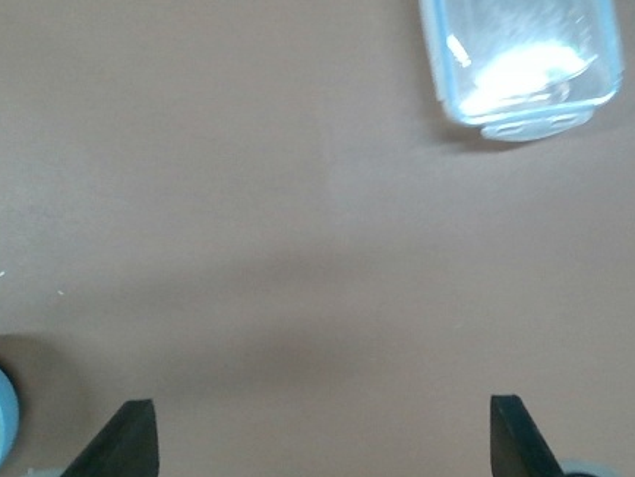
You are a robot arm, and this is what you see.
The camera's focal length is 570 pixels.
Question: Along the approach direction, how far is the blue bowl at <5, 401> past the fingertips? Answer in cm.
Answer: 29.7 centimetres

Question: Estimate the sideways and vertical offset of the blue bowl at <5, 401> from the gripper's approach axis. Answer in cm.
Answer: left by 28.8 centimetres, down by 14.4 centimetres

